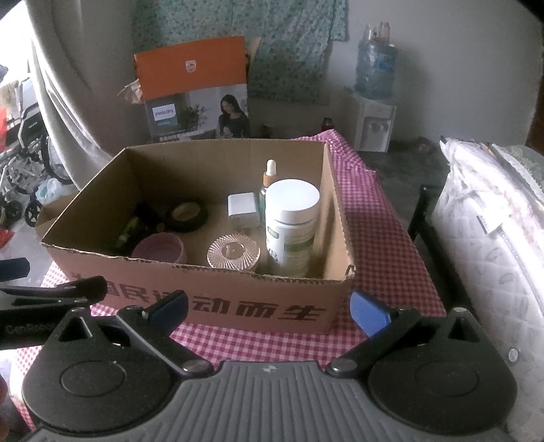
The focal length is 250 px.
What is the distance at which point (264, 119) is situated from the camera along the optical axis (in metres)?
1.588

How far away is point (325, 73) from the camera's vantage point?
1.385 metres

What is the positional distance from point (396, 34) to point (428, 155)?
915 millimetres

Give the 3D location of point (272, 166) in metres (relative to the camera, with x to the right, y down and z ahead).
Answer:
(0.002, -0.078, 0.302)

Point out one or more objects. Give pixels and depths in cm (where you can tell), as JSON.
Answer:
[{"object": "tall white cylindrical bottle", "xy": [292, 224], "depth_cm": 23.0}, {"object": "water dispenser", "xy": [374, 104]}]

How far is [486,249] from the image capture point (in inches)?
15.86

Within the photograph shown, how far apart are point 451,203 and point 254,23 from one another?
1442mm

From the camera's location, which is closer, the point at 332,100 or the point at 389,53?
the point at 389,53

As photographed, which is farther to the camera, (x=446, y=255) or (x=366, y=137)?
(x=366, y=137)

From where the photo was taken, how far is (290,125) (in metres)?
1.616

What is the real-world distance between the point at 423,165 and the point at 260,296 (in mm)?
1708

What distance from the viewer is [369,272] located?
29.6cm

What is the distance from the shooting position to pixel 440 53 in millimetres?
1169

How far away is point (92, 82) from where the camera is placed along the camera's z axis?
835mm

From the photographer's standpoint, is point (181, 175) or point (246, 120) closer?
point (181, 175)

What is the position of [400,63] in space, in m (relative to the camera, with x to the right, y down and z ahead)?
(0.873, -1.133, 1.279)

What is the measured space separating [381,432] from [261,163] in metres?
0.338

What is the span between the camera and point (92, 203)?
0.272 metres
